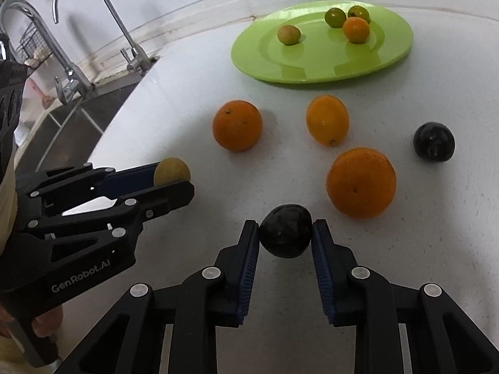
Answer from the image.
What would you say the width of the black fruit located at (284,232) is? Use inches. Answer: 1 inch.
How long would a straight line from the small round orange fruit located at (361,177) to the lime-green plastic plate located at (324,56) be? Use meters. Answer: 0.17 meters.
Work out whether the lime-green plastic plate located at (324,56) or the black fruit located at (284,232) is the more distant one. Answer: The lime-green plastic plate.
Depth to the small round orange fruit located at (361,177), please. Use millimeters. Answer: 121 millimeters.
